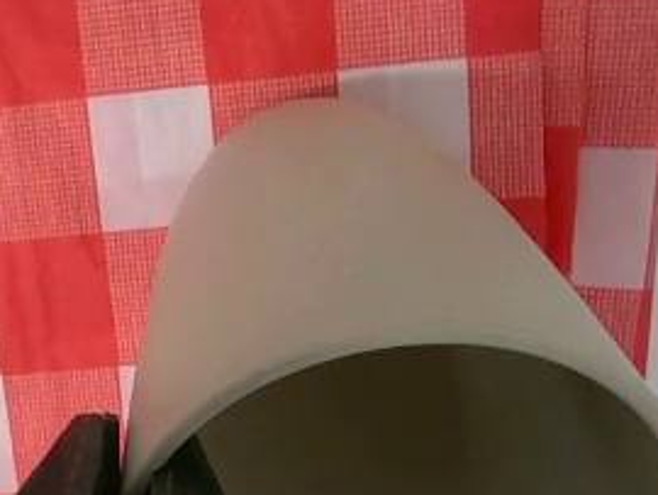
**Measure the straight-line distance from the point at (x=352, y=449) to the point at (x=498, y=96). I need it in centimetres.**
8.7 centimetres

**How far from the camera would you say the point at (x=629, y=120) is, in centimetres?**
22.5 centimetres

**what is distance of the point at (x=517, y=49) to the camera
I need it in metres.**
0.221 metres

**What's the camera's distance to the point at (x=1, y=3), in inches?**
8.3 inches

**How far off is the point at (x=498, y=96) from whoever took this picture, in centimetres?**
22.2 centimetres

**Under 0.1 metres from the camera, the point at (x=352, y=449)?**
nope

